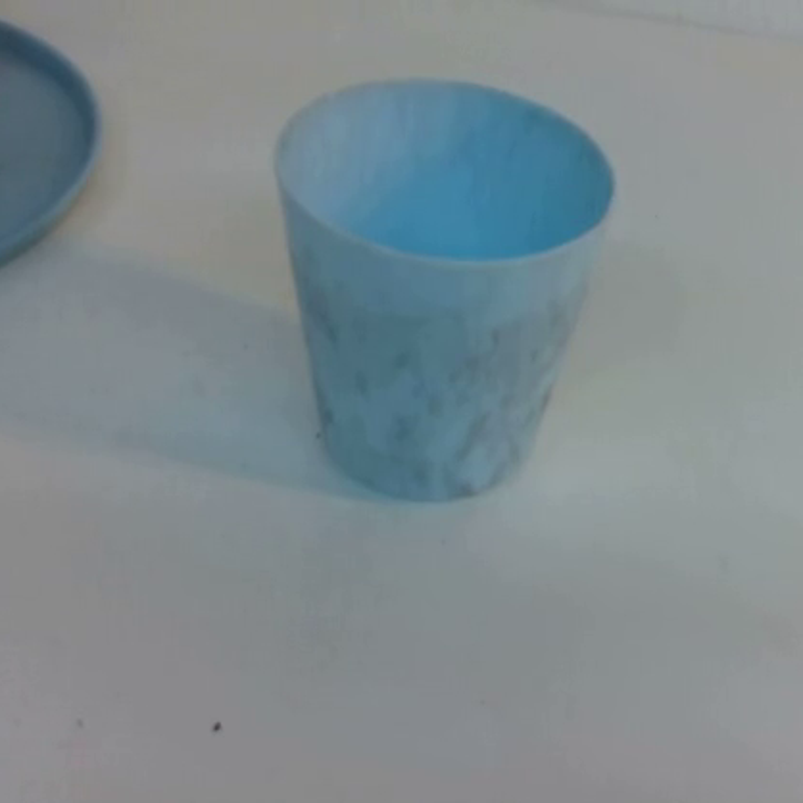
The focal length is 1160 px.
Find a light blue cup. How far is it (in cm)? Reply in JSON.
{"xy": [442, 283], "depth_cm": 23.6}
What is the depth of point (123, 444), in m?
0.30
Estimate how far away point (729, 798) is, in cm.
25.7
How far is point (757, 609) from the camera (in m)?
0.29
